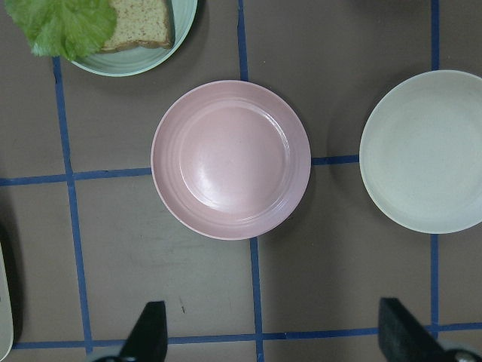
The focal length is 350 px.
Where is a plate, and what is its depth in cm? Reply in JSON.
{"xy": [231, 158], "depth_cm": 46.4}
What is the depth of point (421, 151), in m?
0.450
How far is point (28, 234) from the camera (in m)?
0.485
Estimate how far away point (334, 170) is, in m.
0.464
